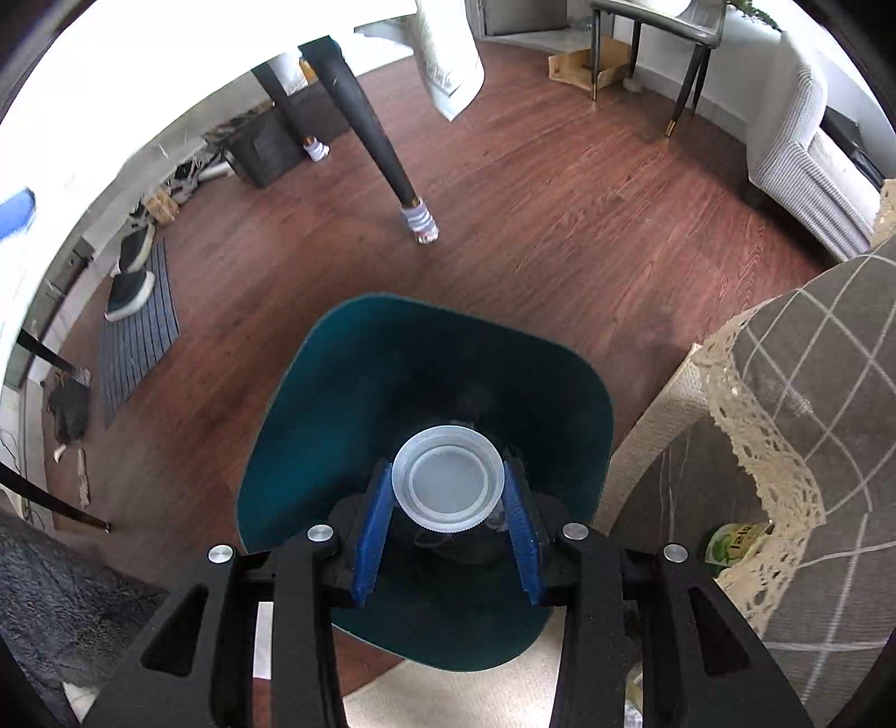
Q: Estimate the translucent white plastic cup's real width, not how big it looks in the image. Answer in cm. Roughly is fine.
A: 4 cm
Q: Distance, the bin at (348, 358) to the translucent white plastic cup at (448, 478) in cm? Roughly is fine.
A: 19 cm
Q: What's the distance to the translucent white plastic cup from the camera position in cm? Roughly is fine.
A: 13 cm
